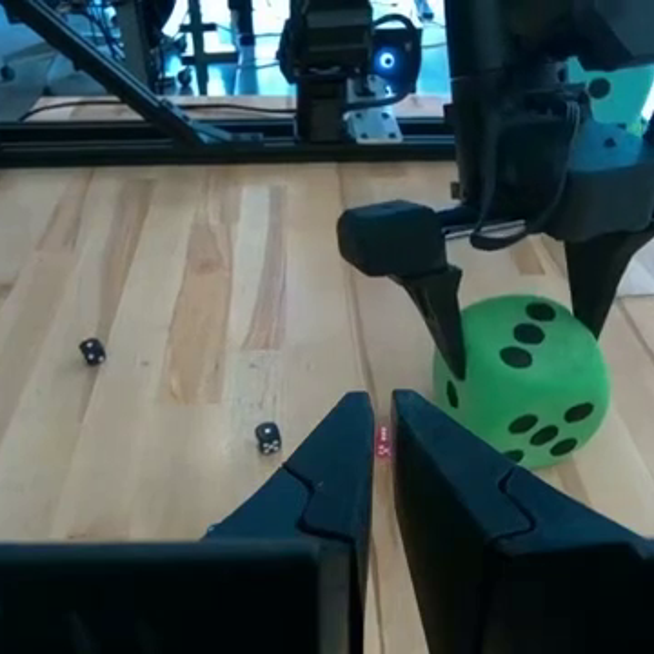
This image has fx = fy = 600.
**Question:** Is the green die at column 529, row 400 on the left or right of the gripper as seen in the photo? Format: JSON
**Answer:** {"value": "right"}

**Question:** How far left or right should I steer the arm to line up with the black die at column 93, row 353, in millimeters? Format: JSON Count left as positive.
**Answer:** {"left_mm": 179}

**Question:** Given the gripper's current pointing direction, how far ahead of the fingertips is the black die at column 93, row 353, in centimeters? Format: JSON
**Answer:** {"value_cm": 28.1}

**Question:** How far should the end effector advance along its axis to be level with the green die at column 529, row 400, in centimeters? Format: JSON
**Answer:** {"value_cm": 17.7}

